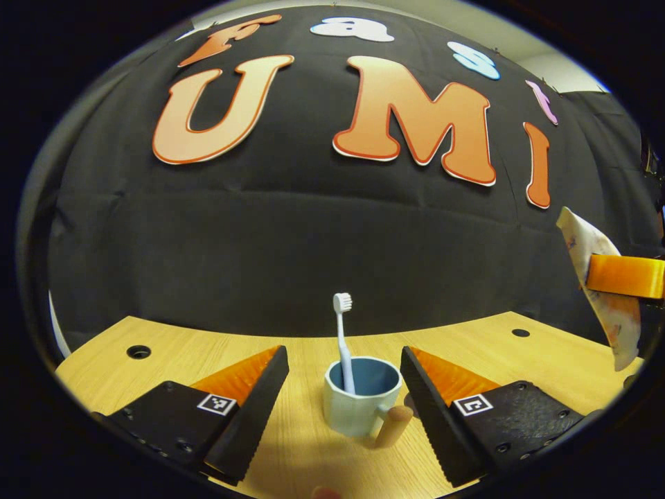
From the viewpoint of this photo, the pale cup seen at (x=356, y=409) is one hundred sixty-three millimetres away.
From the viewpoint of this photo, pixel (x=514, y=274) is four hundred seventy-six millimetres away.
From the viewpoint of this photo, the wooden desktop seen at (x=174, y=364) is two hundred seventy-one millimetres away.
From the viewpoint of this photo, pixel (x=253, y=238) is three hundred seventy-seven millimetres away.
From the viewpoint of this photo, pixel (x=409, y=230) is four hundred seven millimetres away.
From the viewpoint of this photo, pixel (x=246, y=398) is seventy-four millimetres away.
